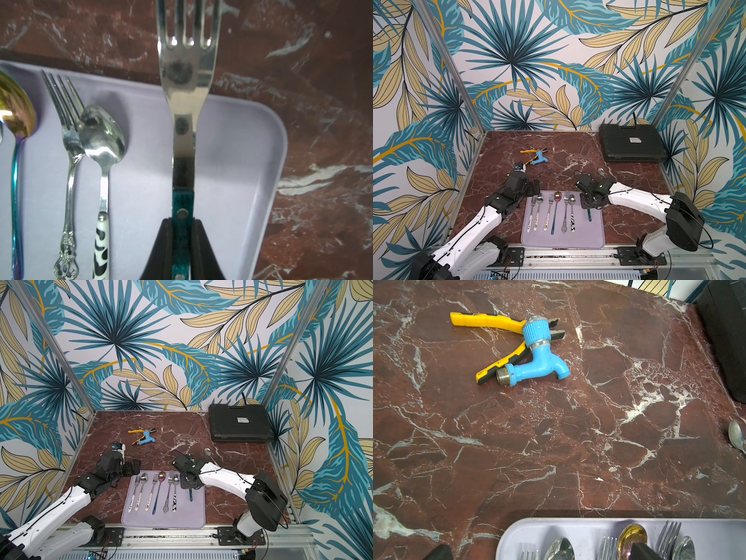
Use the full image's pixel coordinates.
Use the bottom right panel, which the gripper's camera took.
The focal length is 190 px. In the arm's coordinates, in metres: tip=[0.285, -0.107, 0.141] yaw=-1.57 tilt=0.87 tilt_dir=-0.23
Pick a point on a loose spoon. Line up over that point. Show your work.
Loose spoon: pixel (737, 437)
Where the gripper would land: (512, 536)
Offset right in the image: about 0.384 m
Offset up in the image: about 0.141 m
Image right, in the arm's axes = (cos(yaw), sin(yaw)) = (cos(-1.57), sin(-1.57)) = (0.001, -1.000)
Image up, in the arm's axes = (-sin(yaw), cos(yaw)) = (1.000, 0.001)
Move = offset right * image right + offset up * image up = 0.384 * (0.001, -1.000) + 0.141 * (1.000, 0.001) = (0.141, -0.384) m
New position = tip + move = (0.285, -0.107) + (0.141, -0.384) = (0.426, -0.491) m
Distance to move = sqrt(0.141^2 + (-0.384)^2) = 0.409 m
Lined up before moving (within 0.02 m)? 0.409 >= 0.02, so no
